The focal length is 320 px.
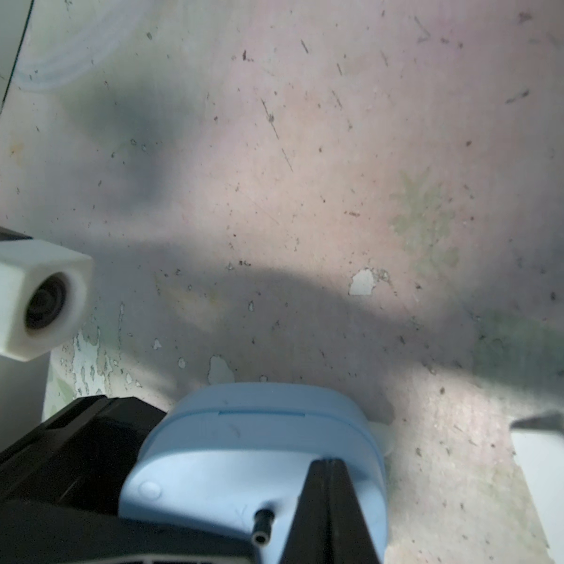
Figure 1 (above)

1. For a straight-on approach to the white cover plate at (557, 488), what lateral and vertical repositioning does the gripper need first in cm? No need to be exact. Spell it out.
right: eight centimetres, down: one centimetre
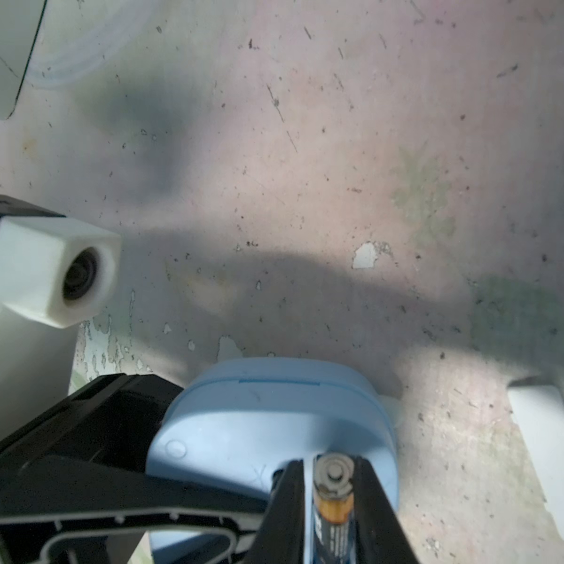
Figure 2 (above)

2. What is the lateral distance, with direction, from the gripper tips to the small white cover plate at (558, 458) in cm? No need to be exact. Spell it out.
right: eight centimetres
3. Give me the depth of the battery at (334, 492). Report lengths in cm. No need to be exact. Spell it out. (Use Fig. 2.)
eight centimetres
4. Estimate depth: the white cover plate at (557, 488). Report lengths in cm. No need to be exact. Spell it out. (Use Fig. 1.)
ten centimetres
